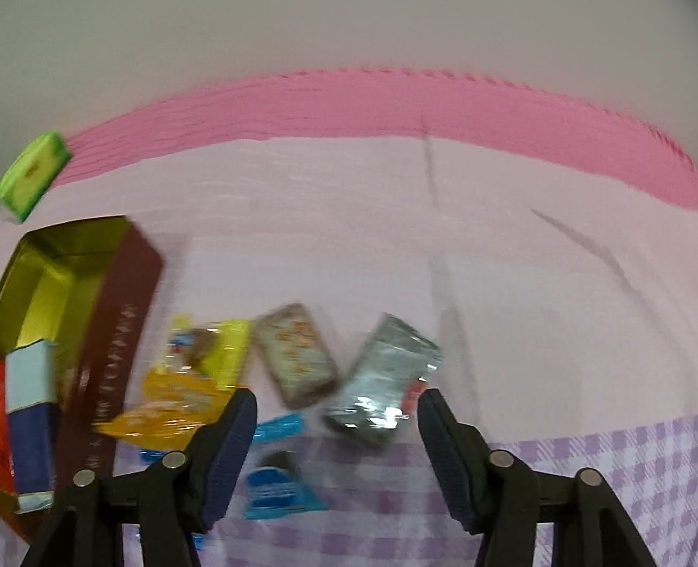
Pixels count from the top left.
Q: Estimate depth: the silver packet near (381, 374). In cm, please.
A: About 14.8 cm.
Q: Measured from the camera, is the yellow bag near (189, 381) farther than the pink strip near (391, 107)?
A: nope
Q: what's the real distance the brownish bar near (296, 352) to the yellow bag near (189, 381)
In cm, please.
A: It's about 6.2 cm.
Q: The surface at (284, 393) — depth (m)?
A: 0.151 m or so.
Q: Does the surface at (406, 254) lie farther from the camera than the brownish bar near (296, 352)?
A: yep
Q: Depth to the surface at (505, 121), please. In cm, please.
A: Depth: 29.6 cm.
